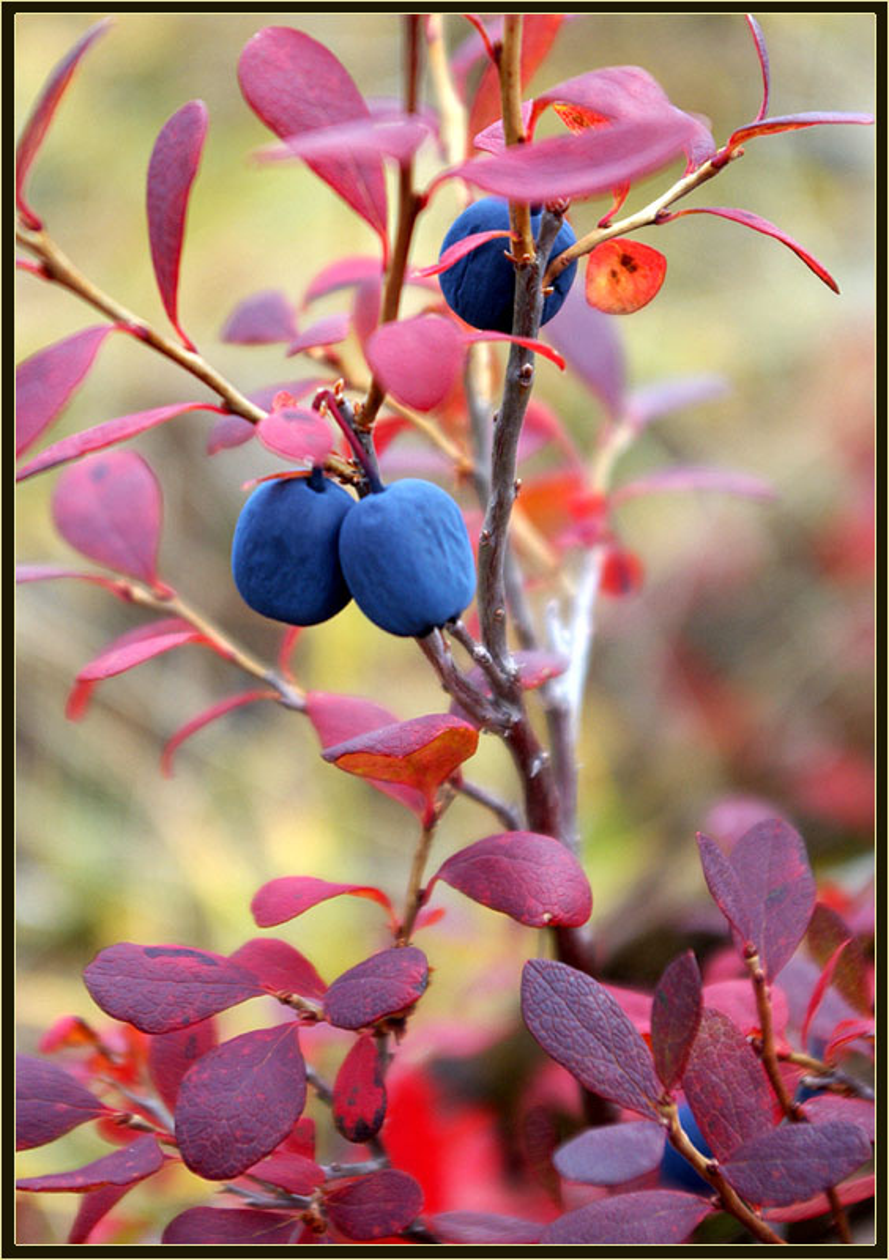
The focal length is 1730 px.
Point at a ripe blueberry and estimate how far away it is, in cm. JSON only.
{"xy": [407, 558], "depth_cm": 10.7}
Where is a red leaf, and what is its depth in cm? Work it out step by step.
Position in the image: (172, 199)
Edge pixels: (182, 107), (185, 344)
Size in pixels = √((185 − 182)² + (344 − 107)²) = 237 px
True size ≈ 1.6 cm
Distance = focal length × true size / size in pixels = 1730 × 1.6 / 237 = 11.7 cm
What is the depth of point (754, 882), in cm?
12.4
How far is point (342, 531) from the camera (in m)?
0.11
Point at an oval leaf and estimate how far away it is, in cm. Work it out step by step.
Position in the image: (166, 985)
Edge pixels: (84, 982), (262, 988)
Size in pixels = √((262 − 84)² + (988 − 982)²) = 178 px
True size ≈ 1.2 cm
Distance = focal length × true size / size in pixels = 1730 × 1.2 / 178 = 11.7 cm
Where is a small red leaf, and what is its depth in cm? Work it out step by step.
Position in the image: (46, 117)
Edge pixels: (19, 213), (103, 18)
Size in pixels = √((103 − 19)² + (213 − 18)²) = 212 px
True size ≈ 1.3 cm
Distance = focal length × true size / size in pixels = 1730 × 1.3 / 212 = 10.6 cm
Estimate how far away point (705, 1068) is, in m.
0.11
